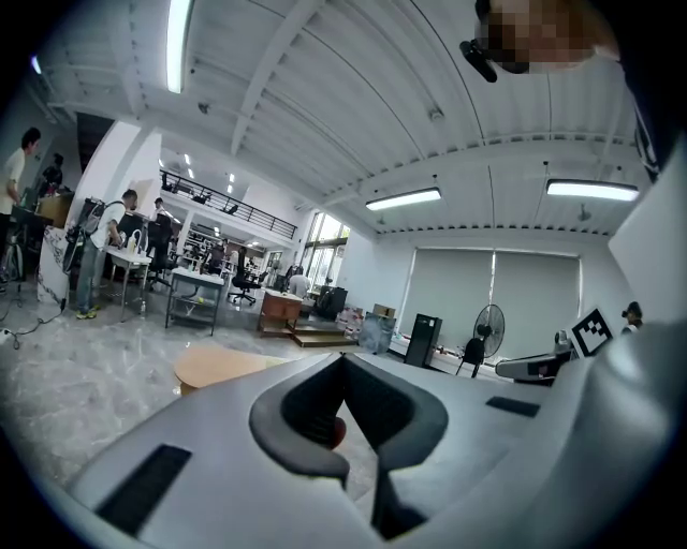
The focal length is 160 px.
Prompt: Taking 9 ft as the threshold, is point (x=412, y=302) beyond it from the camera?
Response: yes

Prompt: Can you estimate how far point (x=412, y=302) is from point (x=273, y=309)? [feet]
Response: approximately 9.8 ft

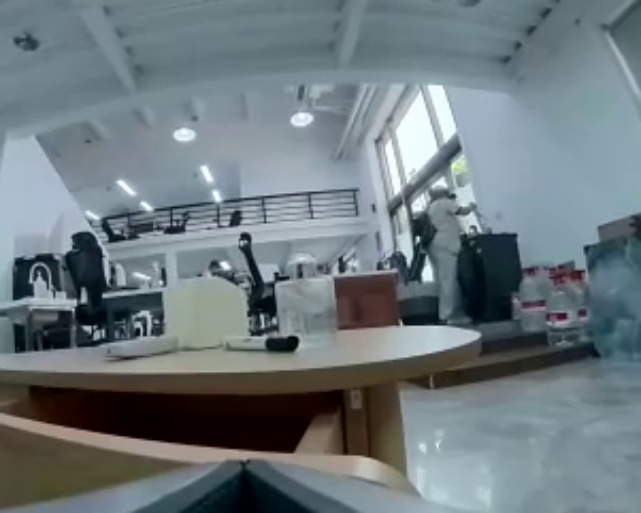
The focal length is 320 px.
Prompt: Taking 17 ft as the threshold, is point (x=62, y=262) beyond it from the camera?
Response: no

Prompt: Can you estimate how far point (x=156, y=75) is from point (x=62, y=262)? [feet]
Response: approximately 6.6 ft

